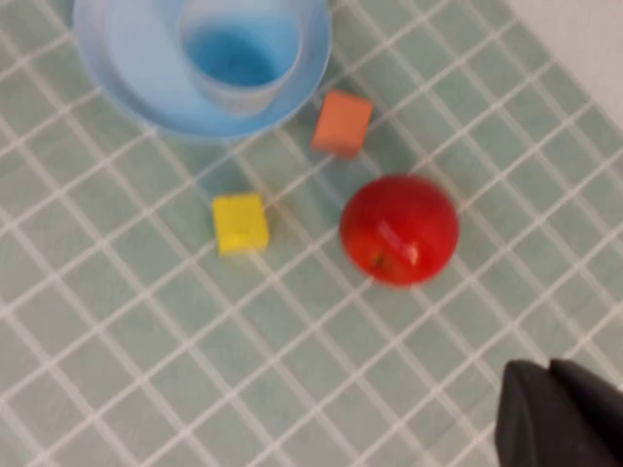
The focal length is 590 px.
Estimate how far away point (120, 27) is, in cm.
45.2
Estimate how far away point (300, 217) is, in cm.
45.6
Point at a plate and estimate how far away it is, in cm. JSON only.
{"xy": [127, 39], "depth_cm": 45.2}
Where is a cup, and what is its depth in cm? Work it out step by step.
Position in the image: (240, 44)
Endpoints: (187, 57), (299, 57)
Size in pixels = 299 - 187 = 112 px
True size ≈ 8.3 cm
Depth = focal length × true size / size in pixels = 590 × 8.3 / 112 = 43.7 cm
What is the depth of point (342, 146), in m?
0.455
